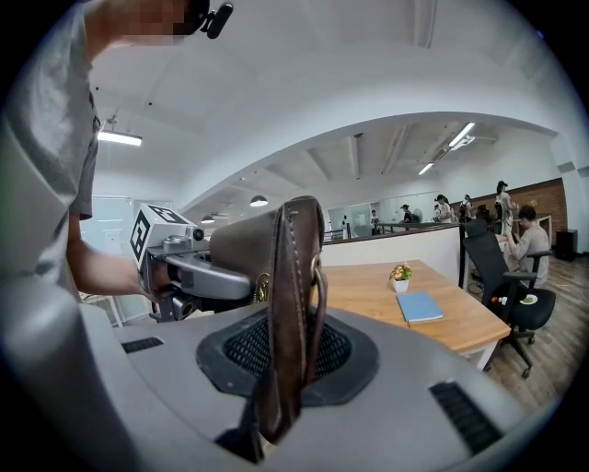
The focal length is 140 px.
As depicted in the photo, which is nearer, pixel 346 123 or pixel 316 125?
pixel 346 123

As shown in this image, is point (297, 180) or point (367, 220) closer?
point (297, 180)

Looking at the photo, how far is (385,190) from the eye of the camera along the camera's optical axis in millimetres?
6021

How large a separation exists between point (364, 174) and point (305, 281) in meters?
7.596

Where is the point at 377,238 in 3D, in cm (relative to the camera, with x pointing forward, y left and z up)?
(115.2, -75.0, -4.4)

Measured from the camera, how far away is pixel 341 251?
51.43 inches

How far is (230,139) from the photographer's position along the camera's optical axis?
6.528 ft

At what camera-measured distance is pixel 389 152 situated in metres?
3.982

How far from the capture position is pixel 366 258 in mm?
1206

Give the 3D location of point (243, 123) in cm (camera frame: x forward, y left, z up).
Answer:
(185.4, 84.4, 179.1)

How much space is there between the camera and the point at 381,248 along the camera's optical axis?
1.140 m

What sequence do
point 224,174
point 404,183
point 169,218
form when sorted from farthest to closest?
point 404,183, point 224,174, point 169,218

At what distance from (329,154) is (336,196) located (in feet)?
9.067

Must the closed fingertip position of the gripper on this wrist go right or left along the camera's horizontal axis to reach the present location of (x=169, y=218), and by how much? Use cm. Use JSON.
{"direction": "left", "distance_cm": 17.6}

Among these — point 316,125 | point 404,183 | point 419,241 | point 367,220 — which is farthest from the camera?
point 367,220

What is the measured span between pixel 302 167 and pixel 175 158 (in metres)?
4.188

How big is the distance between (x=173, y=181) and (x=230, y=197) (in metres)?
3.354

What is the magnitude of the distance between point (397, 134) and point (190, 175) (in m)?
5.582

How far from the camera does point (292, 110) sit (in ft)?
4.850

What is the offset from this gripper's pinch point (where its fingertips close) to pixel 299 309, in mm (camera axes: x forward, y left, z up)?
(-27, -10, 6)

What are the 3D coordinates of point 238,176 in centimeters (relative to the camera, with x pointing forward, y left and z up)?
(203.6, 89.4, 90.6)

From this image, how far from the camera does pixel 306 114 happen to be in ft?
4.593

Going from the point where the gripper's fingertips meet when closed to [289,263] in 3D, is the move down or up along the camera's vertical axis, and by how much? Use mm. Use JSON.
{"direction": "up", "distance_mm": 34}

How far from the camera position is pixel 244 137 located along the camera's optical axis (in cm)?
184.6

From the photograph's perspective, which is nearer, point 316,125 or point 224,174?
point 316,125

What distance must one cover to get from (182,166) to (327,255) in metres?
3.985

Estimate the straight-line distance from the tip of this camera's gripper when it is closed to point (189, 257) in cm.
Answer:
13.2
